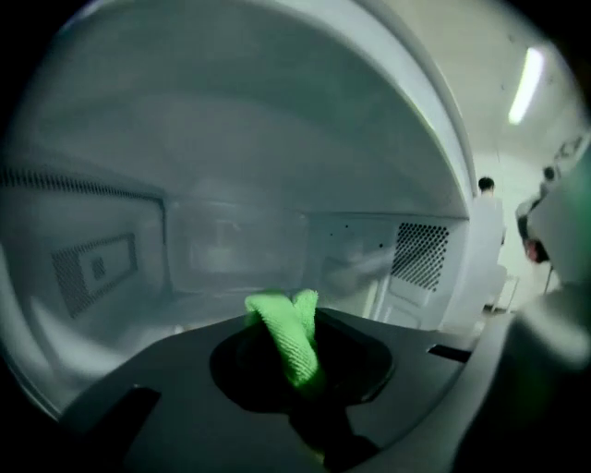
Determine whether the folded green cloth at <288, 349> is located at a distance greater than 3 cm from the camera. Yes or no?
Yes.

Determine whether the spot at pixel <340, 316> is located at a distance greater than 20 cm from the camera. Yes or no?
No.

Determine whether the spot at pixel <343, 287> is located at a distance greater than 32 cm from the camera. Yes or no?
No.

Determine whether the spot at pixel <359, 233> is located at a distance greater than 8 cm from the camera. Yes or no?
Yes.

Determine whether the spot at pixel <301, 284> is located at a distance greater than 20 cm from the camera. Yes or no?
Yes.

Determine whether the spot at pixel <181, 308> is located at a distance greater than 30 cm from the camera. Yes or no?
No.

